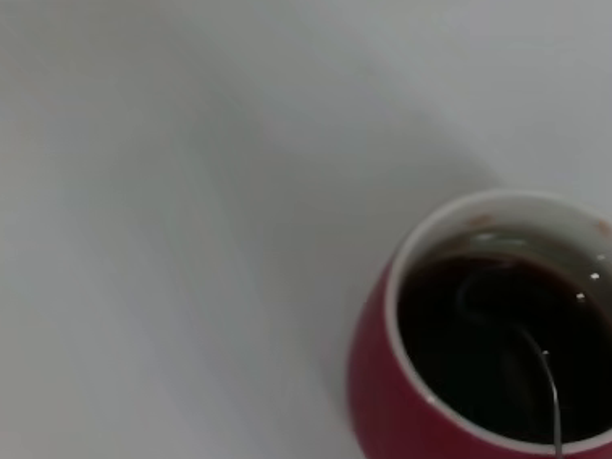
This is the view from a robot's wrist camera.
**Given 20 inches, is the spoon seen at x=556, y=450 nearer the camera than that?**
Yep

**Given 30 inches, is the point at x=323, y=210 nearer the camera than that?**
Yep

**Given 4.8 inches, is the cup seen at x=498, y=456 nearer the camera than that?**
Nope

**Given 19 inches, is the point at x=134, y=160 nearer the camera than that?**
Yep

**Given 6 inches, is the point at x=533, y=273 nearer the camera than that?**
Nope

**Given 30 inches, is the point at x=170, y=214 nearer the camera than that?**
Yep

